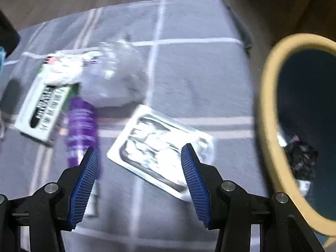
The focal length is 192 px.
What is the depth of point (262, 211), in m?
0.060
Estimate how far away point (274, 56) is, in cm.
17.5
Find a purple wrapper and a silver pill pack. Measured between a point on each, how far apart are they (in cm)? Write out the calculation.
Purple wrapper: pixel (81, 134), depth ≈ 18.8 cm
Silver pill pack: pixel (159, 146), depth ≈ 18.3 cm
Offset across the image ≈ 7.9 cm
Depth offset = 18.8 − 18.3 = 0.5 cm
Total distance = √(offset across the image² + depth offset²) = √(7.9² + 0.5²) = 7.9 cm
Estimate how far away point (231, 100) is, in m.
0.198
